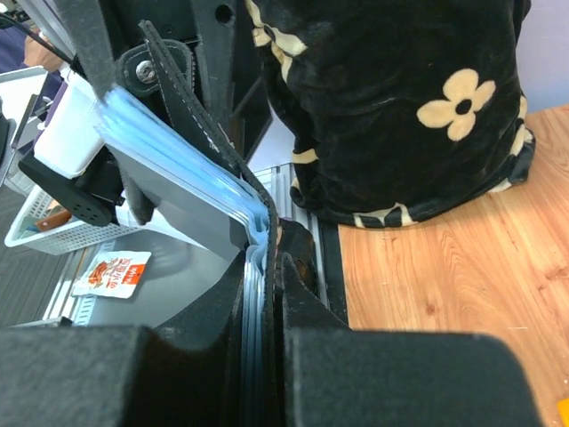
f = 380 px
[INFO] deeper of point <20, 234> and point <323, 263>: point <20, 234>
[INFO] deeper of point <480, 80> and point <84, 79>: point <480, 80>
[INFO] deeper of point <260, 113> and point <497, 50>: point <497, 50>
[INFO] point <20, 316> depth (from camera): 81.5 in
[INFO] measured distance point <497, 50> to point <20, 316>: 97.1 in
